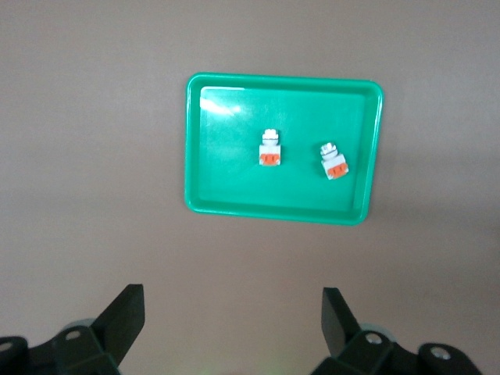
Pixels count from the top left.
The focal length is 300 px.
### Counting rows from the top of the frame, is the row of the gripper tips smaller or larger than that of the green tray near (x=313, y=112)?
Larger.

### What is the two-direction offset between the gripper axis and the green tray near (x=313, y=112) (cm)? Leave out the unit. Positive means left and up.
(-11.9, 16.8)

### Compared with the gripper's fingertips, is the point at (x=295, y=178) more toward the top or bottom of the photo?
Top.

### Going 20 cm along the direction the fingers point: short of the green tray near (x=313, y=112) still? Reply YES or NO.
YES.

